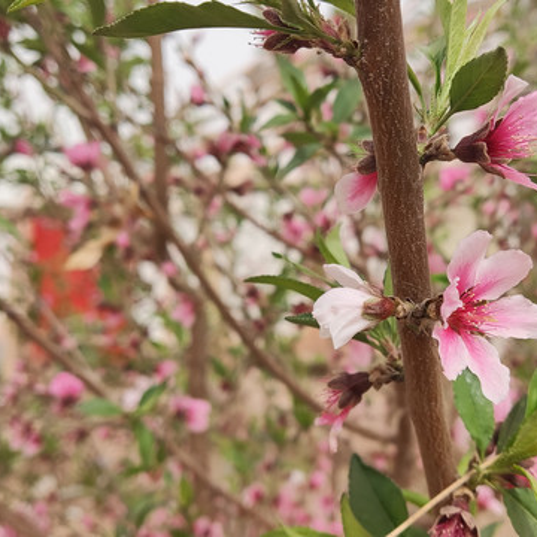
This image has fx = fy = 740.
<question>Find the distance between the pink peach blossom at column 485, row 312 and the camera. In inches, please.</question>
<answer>Somewhere near 6.2 inches.</answer>
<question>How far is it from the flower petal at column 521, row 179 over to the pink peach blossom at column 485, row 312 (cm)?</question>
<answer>Around 2.9 centimetres, point to point.</answer>
